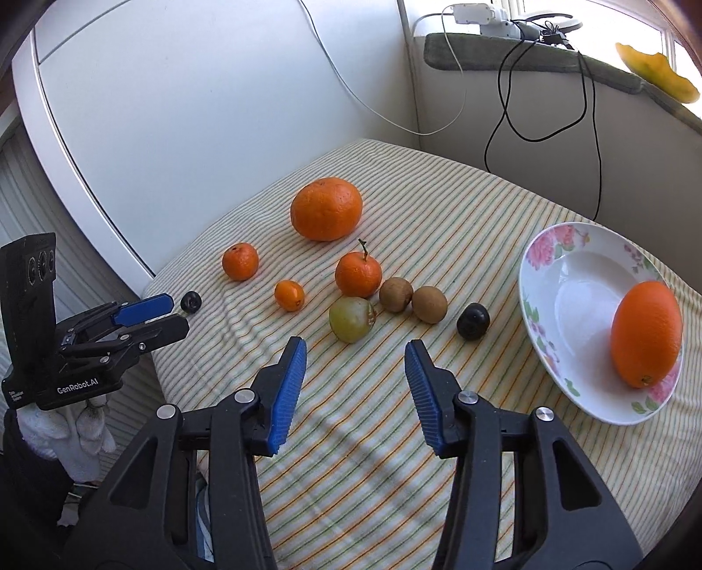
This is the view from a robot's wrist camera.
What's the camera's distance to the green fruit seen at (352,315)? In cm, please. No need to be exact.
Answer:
Around 18 centimetres.
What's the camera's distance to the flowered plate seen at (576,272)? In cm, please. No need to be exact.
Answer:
Around 17 centimetres.
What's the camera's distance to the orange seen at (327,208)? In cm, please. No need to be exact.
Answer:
Around 24 centimetres.
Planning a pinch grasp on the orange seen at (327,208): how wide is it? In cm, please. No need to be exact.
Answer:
Just about 7 centimetres.
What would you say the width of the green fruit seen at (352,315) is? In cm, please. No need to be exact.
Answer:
About 3 centimetres, judging by the image.
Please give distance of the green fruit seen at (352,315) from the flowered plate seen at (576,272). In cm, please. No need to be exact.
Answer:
Just about 19 centimetres.
